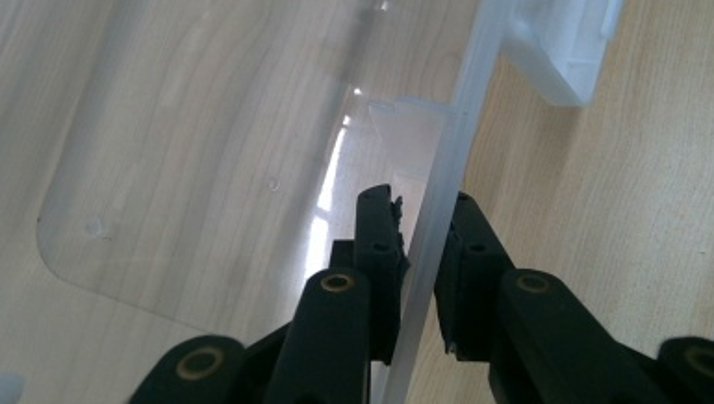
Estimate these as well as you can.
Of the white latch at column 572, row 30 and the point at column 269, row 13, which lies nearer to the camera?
I'd say the white latch at column 572, row 30.
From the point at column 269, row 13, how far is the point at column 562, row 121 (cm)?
~14.6 cm
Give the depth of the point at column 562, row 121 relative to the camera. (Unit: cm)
It's about 17.2 cm away.
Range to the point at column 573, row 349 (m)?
Maybe 0.056 m.
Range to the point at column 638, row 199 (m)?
About 0.165 m from the camera.
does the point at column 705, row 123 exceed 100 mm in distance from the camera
yes
